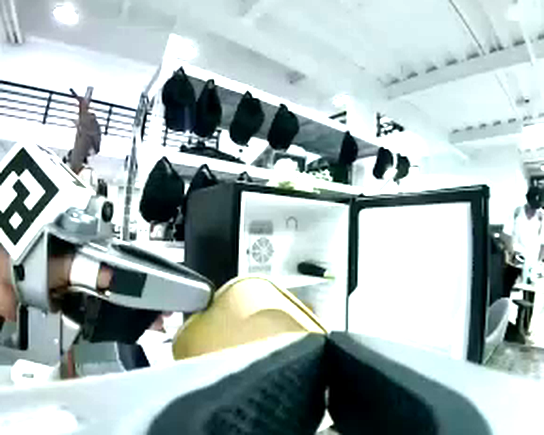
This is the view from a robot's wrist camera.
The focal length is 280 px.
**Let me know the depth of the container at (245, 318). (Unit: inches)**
Estimated at 8.1 inches.

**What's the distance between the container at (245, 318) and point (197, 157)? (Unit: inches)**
Roughly 46.5 inches in a straight line.

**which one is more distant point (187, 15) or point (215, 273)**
Point (187, 15) sits farther back.

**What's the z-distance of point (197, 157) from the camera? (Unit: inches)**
50.6 inches, roughly.

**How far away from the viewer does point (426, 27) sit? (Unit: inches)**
Roughly 78.1 inches from the viewpoint.

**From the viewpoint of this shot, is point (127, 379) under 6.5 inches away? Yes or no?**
yes

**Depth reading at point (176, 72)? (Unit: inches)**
The camera is 46.6 inches from point (176, 72).

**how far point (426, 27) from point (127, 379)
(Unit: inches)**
About 116.3 inches apart.

